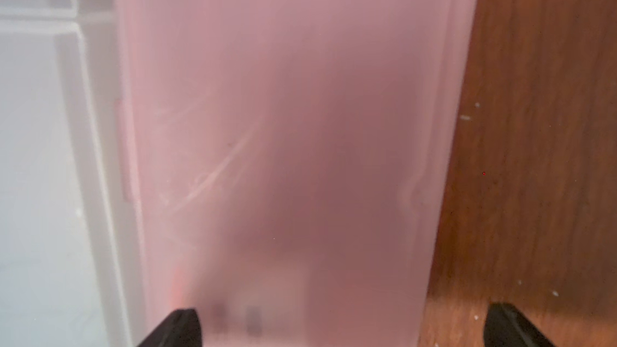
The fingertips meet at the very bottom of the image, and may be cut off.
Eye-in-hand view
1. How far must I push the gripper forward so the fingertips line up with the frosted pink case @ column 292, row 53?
2.0 cm.
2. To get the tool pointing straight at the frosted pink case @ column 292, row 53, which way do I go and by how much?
Left by 1.4 cm; up by 6.3 cm.
